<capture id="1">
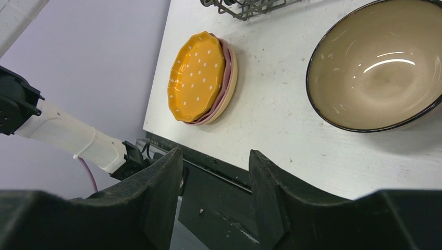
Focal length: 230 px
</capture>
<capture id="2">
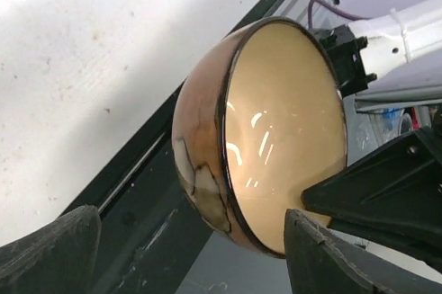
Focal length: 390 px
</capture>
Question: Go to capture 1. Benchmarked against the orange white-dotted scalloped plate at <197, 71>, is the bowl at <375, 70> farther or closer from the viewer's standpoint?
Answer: Closer

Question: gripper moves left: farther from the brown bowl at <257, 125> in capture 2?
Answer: Yep

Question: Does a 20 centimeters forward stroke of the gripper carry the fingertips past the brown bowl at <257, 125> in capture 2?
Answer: Yep

